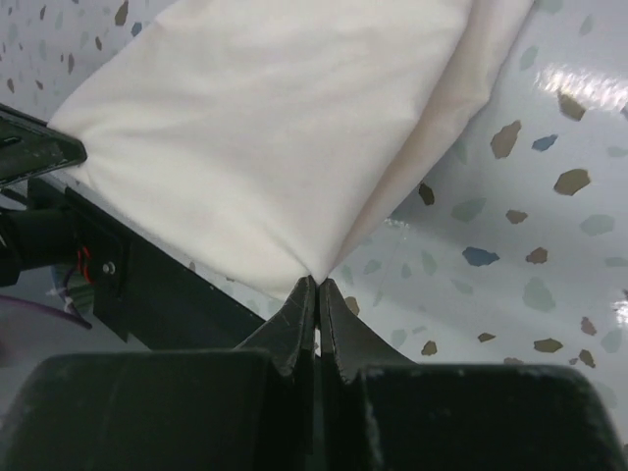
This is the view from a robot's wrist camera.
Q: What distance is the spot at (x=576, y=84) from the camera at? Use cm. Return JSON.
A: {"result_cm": 18.7}
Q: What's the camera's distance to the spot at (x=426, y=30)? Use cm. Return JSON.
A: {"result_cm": 19.7}
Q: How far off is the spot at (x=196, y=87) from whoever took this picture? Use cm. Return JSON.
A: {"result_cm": 23.9}
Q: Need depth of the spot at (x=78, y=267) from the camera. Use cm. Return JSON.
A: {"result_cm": 44.5}
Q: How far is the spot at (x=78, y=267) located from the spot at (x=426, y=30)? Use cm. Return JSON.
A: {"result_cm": 44.1}
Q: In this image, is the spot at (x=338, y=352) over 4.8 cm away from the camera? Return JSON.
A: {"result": true}
